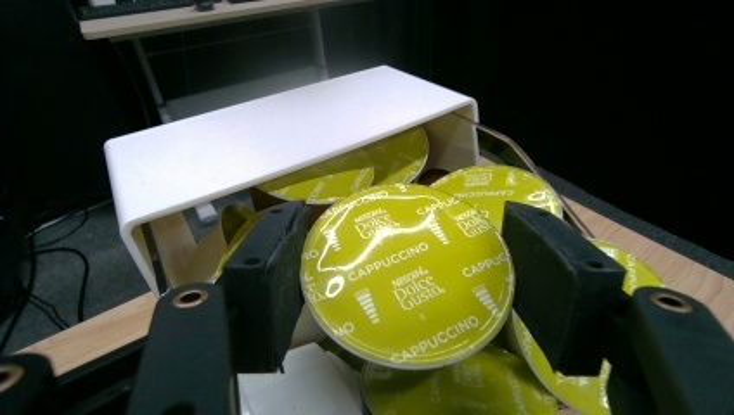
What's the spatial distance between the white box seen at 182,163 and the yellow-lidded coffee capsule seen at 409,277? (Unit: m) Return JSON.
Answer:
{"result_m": 0.089}
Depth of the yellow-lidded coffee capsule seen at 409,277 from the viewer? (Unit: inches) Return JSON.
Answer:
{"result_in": 3.3}
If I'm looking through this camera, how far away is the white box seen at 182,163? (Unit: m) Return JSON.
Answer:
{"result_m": 0.127}
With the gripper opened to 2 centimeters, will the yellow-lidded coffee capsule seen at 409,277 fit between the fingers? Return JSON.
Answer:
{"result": false}
